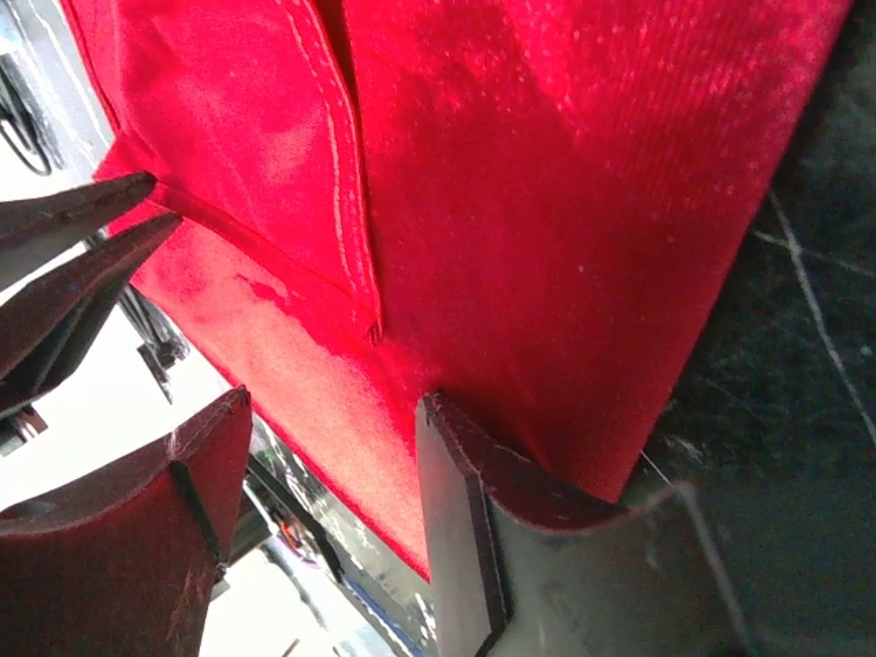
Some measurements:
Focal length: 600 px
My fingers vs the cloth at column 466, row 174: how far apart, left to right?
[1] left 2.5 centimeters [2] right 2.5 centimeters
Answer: 2
